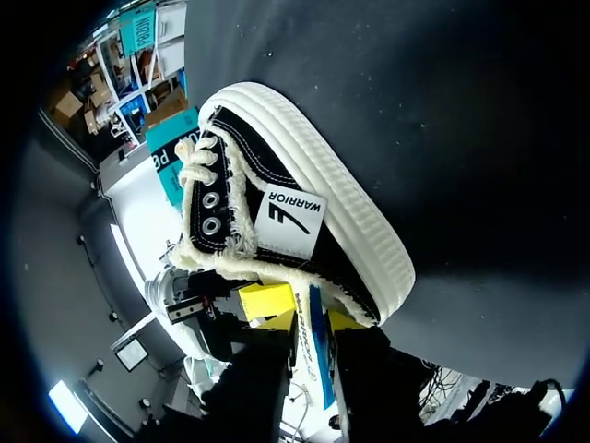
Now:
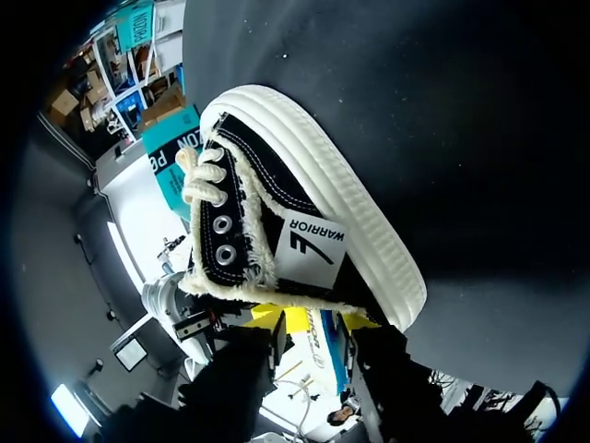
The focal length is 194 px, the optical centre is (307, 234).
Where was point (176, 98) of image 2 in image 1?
[179, 101]
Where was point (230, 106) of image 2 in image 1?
[223, 100]
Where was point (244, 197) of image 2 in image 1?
[231, 175]
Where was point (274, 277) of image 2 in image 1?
[252, 245]
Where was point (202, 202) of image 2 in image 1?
[195, 182]
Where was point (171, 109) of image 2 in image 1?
[174, 112]
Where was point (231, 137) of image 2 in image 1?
[224, 126]
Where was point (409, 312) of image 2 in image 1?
[396, 290]
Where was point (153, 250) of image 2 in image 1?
[155, 251]
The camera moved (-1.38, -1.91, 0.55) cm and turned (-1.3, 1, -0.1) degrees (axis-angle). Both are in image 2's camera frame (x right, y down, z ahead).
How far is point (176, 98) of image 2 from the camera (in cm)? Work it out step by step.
Match in image 1: (179, 101)
Lens distortion: too large to triangulate
Depth by eye ≈ 122.6 cm
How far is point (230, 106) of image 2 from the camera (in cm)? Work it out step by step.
Match in image 1: (223, 100)
Lens distortion: too large to triangulate
Depth by eye ≈ 11.0 cm
